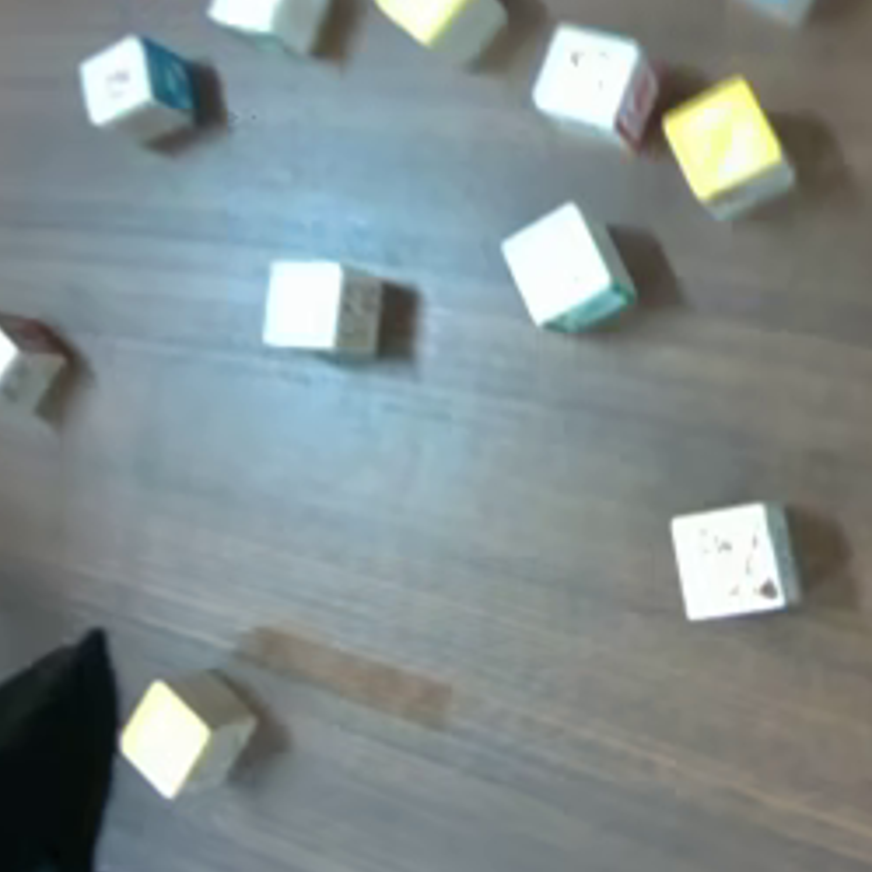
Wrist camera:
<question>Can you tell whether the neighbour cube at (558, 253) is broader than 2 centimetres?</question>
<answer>yes</answer>
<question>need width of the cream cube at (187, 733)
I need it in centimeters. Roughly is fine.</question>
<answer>4</answer>
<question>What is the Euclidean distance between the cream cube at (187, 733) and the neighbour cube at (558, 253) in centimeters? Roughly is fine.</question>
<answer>21</answer>
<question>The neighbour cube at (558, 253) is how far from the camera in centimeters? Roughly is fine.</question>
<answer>37</answer>
